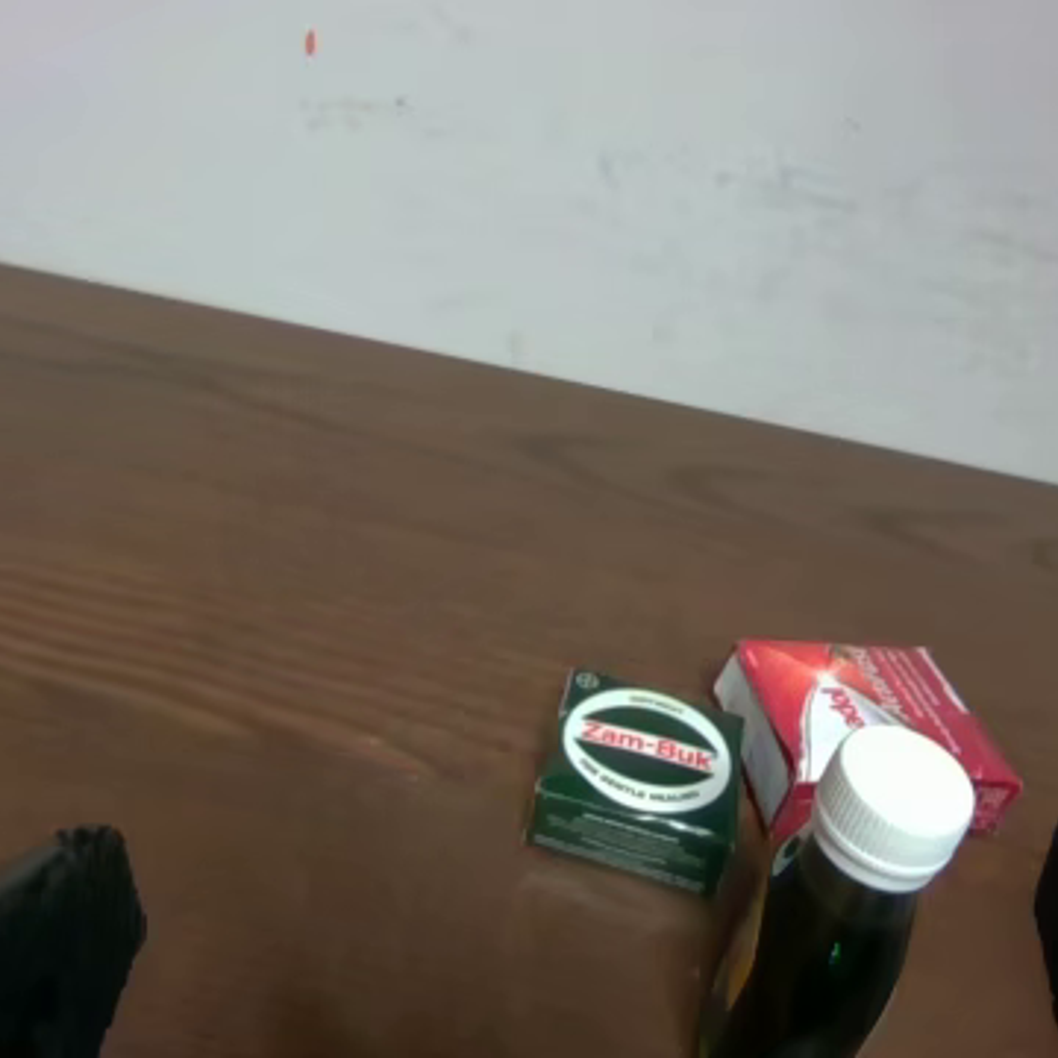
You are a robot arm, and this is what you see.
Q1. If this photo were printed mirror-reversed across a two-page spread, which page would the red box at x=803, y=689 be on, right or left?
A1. Left

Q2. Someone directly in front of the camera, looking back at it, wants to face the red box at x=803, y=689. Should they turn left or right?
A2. Left

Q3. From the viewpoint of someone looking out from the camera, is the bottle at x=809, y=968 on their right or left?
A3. Right

